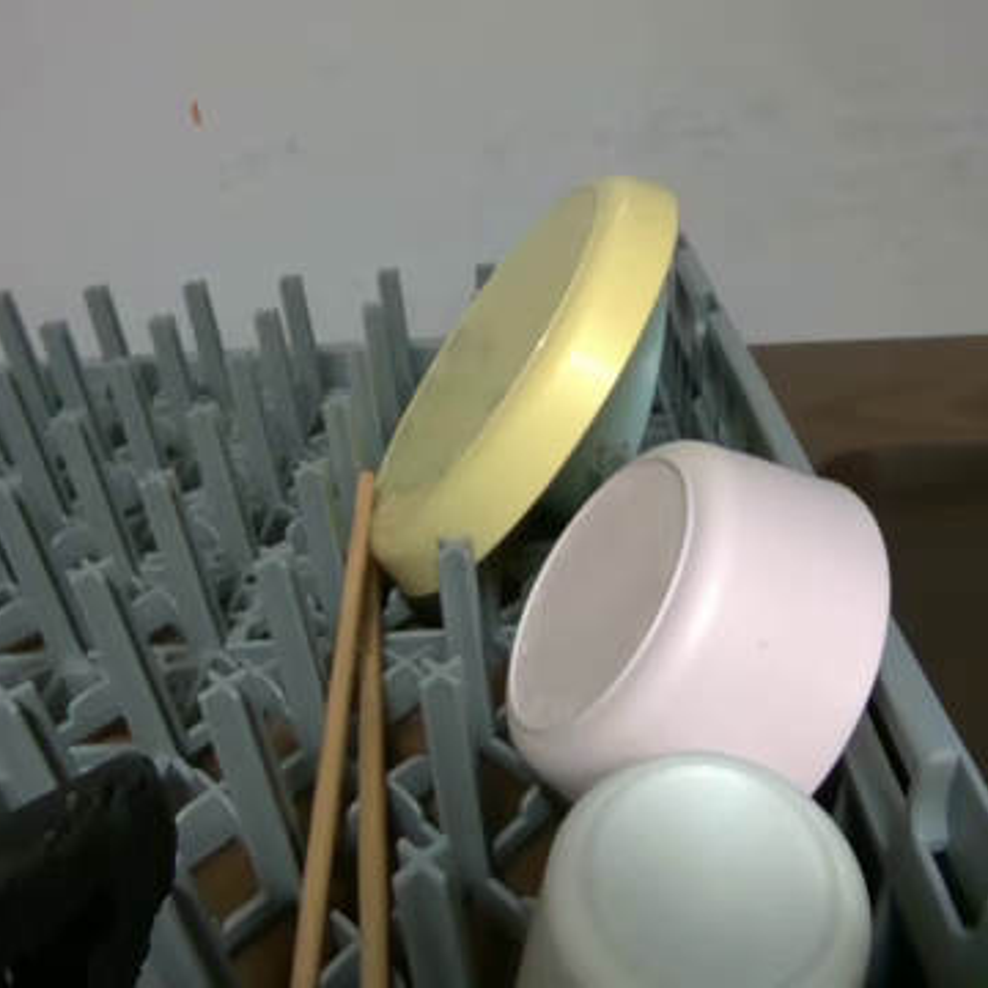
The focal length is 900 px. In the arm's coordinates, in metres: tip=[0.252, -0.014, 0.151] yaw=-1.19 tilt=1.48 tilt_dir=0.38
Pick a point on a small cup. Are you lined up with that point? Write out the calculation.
Small cup: at (701, 890)
Spot straight below the gripper: below the picture
Gap right in the picture ≈ 0.021 m
Gap up in the picture ≈ 0.031 m
Picture right, in the arm's axes = (cos(yaw), sin(yaw)) = (cos(-1.19), sin(-1.19)) = (0.372, -0.928)
Picture up, in the arm's axes = (-sin(yaw), cos(yaw)) = (0.928, 0.372)
Move = gap right × picture right + gap up × picture up = 0.021 × (0.372, -0.928) + 0.031 × (0.928, 0.372) = (0.037, -0.008) m
New position = tip + move = (0.252, -0.014) + (0.037, -0.008) = (0.289, -0.022) m
Distance to move = √(0.037² + (-0.008)²) = 0.038 m
Lined up (within 0.02 m)? 0.038 ≥ 0.02, so no
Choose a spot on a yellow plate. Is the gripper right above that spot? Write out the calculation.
Yellow plate: at (544, 341)
Spot straight below the gripper: below the picture
Gap right in the picture ≈ -0.010 m
Gap up in the picture ≈ 0.190 m
Picture right, in the arm's axes = (cos(yaw), sin(yaw)) = (cos(-1.19), sin(-1.19)) = (0.372, -0.928)
Picture up, in the arm's axes = (-sin(yaw), cos(yaw)) = (0.928, 0.372)
Move = gap right × picture right + gap up × picture up = -0.010 × (0.372, -0.928) + 0.190 × (0.928, 0.372) = (0.173, 0.080) m
New position = tip + move = (0.252, -0.014) + (0.173, 0.080) = (0.425, 0.066) m
Distance to move = √(0.173² + 0.080²) = 0.191 m
Lined up (within 0.02 m)? 0.191 ≥ 0.02, so no
